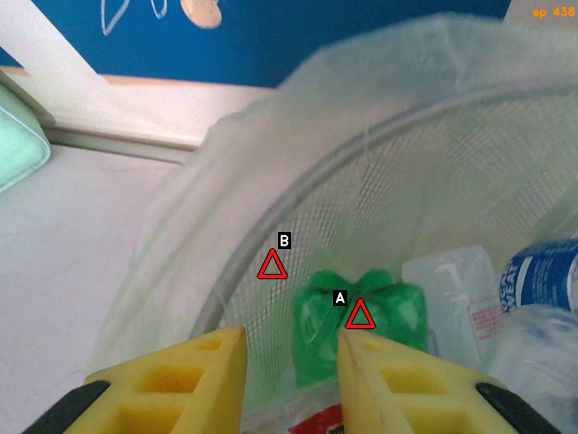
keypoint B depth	12.2 centimetres
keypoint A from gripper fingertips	6.4 centimetres
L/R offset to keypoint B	left by 0.7 centimetres
